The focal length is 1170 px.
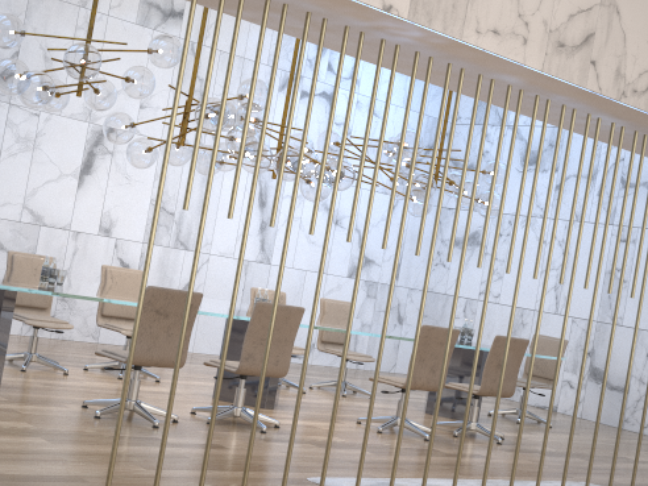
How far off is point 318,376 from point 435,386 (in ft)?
13.9

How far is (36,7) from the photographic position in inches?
500

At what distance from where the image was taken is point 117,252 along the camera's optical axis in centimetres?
1369

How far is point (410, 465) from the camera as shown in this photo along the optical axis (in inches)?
340

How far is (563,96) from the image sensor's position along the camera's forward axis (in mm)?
6573

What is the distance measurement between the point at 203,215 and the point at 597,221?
2.81m

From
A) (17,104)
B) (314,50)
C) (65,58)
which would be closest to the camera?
(65,58)

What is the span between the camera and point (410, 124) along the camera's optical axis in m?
16.7

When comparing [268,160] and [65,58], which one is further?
[268,160]

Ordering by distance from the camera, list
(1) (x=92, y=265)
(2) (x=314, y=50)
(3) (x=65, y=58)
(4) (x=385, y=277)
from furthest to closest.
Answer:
(4) (x=385, y=277)
(2) (x=314, y=50)
(1) (x=92, y=265)
(3) (x=65, y=58)

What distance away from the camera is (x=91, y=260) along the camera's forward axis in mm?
13466

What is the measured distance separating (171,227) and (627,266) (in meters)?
5.72

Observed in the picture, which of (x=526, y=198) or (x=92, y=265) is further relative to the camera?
(x=526, y=198)

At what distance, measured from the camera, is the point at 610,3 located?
6.28 meters

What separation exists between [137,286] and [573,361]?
6.41m

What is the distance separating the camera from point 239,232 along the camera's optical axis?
48.7 feet

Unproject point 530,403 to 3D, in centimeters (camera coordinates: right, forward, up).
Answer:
(273, 1557, -213)

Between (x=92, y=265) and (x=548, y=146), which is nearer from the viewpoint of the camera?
(x=92, y=265)

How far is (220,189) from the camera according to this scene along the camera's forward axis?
1458 cm

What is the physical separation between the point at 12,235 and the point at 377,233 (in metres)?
5.56

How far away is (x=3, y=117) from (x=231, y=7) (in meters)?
7.53

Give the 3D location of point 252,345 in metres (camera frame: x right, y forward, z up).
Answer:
(-0.55, 8.93, -0.79)

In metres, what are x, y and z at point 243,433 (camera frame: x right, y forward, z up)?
(-0.61, 8.72, -1.43)
